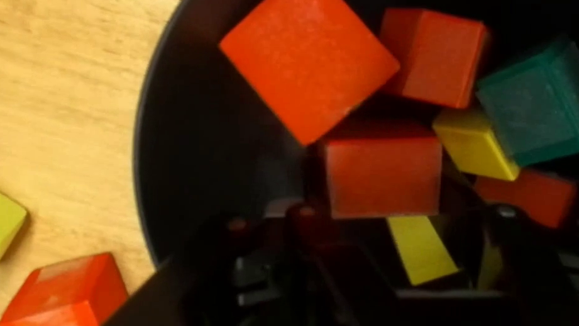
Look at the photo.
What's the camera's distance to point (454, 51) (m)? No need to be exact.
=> 0.15
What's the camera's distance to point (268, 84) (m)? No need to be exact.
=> 0.15
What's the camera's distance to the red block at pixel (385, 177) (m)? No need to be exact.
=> 0.15
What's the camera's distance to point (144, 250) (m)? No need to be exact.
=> 0.21
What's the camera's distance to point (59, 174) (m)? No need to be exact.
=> 0.21
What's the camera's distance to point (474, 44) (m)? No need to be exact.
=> 0.15
